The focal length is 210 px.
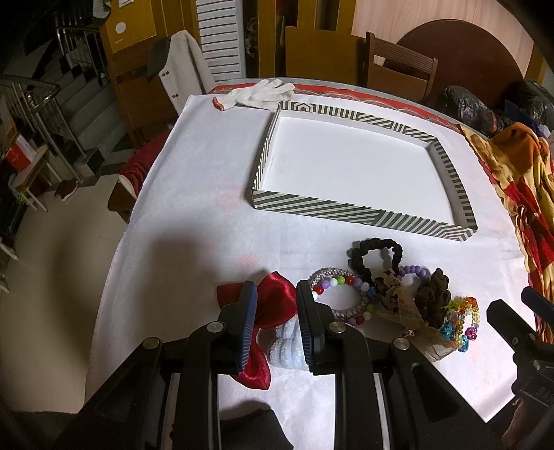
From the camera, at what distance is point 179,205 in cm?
26.5

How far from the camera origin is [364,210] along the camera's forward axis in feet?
0.74

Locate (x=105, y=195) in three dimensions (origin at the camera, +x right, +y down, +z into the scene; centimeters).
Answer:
(-139.9, -30.4, 129.0)

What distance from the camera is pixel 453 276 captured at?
8.55 inches

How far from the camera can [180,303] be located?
203mm

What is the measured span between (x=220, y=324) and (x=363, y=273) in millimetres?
182

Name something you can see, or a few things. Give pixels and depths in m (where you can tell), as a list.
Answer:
- black scrunchie [376, 254]: 0.234 m
- beaded bracelet [340, 294]
- striped shallow tray [356, 209]: 0.227 m
- white work glove [257, 93]: 0.410 m
- pale blue scrunchie [286, 346]: 0.155 m
- red satin bow [275, 300]: 0.179 m

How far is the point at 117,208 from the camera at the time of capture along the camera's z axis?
702 millimetres

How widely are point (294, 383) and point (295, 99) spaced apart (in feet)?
1.67

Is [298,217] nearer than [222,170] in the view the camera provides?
Yes

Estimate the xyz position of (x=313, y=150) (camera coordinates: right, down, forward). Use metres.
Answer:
(0.056, -0.129, 0.316)

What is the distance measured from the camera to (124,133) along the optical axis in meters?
1.65

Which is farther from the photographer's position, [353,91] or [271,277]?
[353,91]

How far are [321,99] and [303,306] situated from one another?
1.582 ft

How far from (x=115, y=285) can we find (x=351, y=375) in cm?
27.9

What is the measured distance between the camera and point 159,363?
2.22 inches

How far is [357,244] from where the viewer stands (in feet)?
0.79

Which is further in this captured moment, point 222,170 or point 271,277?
point 222,170
